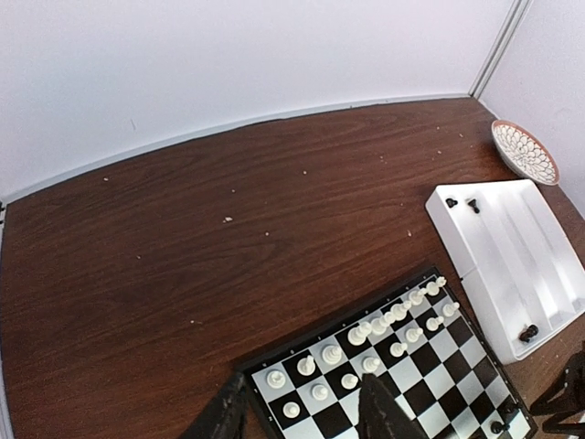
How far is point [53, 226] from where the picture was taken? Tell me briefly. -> Relative to the camera, point [53, 226] sits at a depth of 34.9 cm.
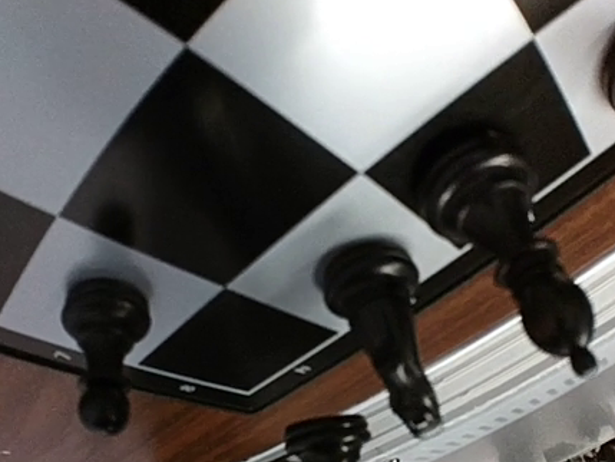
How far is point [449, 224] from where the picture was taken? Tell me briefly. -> Relative to the camera, point [449, 224] sits at a depth of 7.0 cm.
